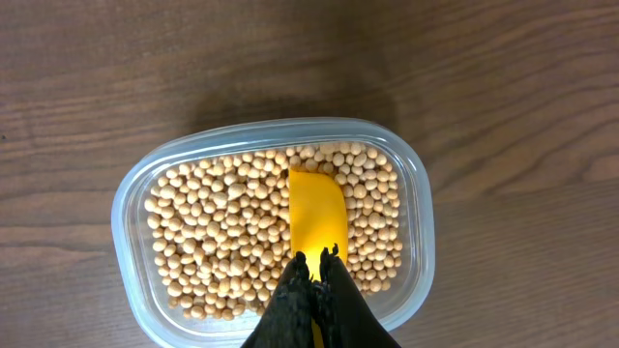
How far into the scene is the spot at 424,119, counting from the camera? 22.4 centimeters.
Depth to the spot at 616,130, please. 23.2 centimeters.
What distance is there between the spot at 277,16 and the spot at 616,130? 26.2 centimeters.
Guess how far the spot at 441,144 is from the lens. 22.7 centimeters.
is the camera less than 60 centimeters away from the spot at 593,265 Yes.
